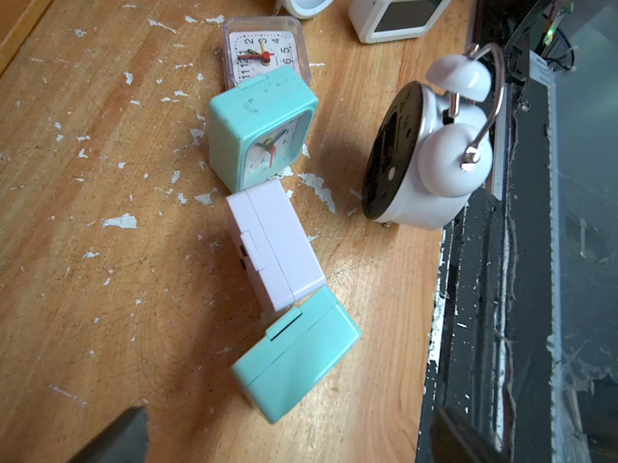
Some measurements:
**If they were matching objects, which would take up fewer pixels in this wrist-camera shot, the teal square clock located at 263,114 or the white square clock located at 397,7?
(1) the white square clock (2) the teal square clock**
(1) the white square clock

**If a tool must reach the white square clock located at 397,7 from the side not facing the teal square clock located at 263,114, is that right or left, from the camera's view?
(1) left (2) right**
(2) right

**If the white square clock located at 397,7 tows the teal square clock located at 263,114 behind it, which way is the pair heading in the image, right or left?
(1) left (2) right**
(2) right

